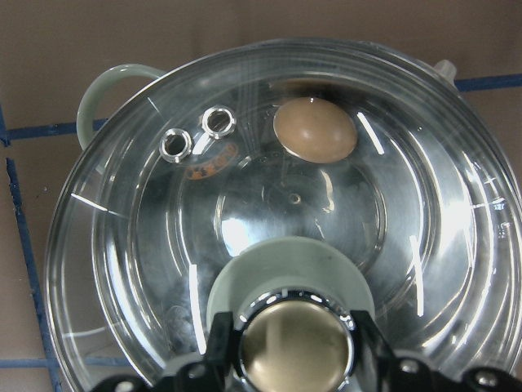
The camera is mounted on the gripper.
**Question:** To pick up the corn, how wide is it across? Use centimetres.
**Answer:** not in this picture

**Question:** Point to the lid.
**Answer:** 122,245

